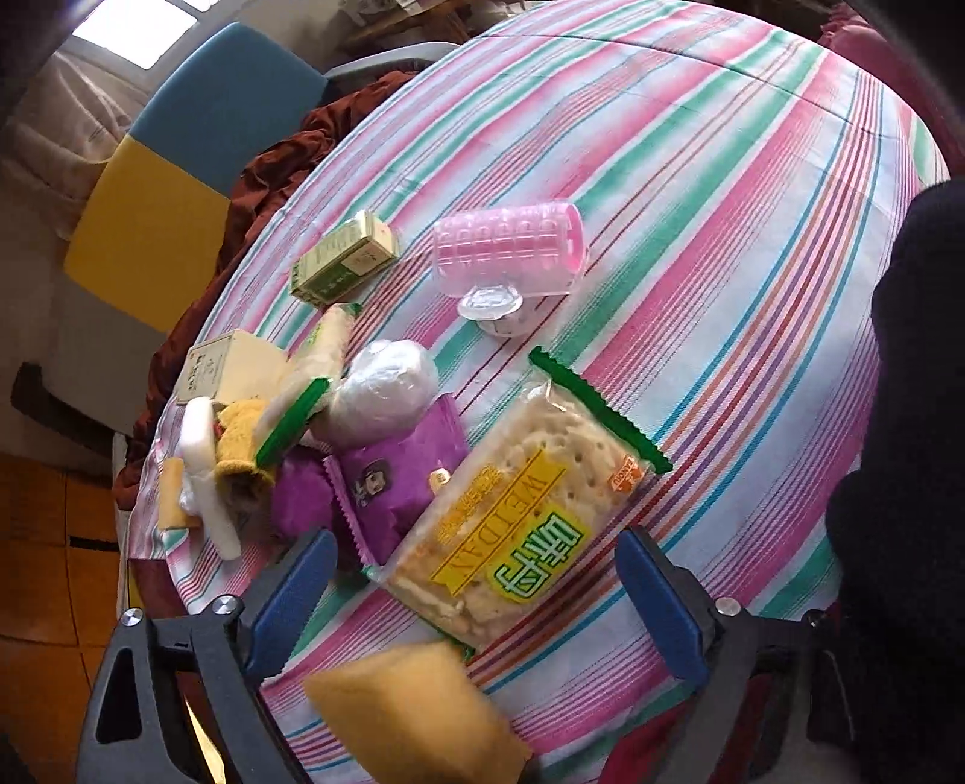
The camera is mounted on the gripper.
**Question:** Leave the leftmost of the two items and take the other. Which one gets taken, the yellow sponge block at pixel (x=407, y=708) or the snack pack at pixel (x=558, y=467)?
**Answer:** The snack pack

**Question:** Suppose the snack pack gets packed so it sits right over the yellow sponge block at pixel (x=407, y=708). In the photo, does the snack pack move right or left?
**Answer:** Left

